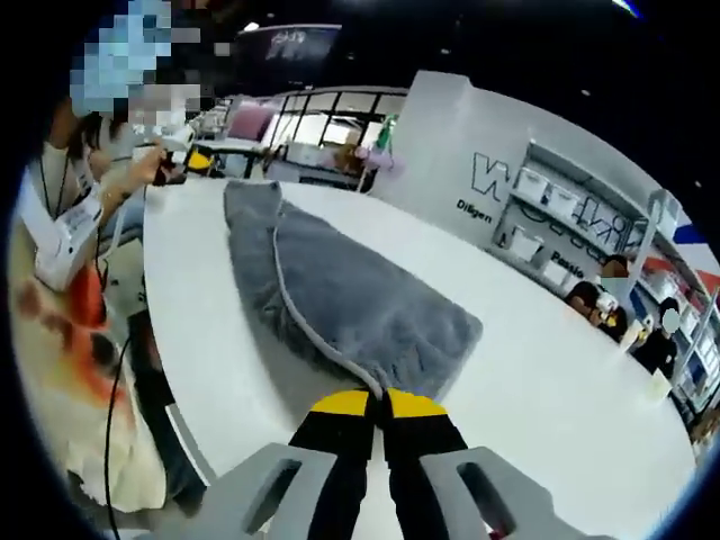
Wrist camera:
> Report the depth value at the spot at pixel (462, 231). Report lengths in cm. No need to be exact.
around 268 cm
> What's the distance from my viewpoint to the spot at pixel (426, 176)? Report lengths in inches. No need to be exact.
around 107 in
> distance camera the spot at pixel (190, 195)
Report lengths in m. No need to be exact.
around 0.44 m
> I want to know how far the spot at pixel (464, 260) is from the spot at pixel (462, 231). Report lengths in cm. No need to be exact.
around 219 cm
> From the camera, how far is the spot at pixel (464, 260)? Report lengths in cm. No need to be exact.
around 71 cm
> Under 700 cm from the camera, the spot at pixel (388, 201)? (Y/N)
Y
